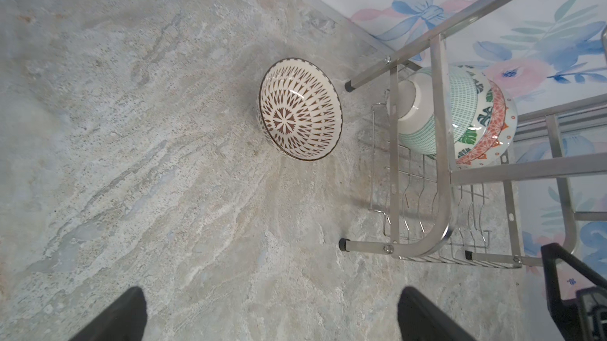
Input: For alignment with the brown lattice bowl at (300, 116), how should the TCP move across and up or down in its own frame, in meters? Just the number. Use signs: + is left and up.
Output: [-0.037, -0.033]
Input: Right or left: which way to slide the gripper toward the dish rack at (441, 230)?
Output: right
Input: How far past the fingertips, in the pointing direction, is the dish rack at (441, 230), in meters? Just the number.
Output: 0.125
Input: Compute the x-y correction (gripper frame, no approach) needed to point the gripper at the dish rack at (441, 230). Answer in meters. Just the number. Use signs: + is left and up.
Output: [-0.158, -0.086]
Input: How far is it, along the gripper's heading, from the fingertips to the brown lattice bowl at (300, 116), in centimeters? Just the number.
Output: 26.8
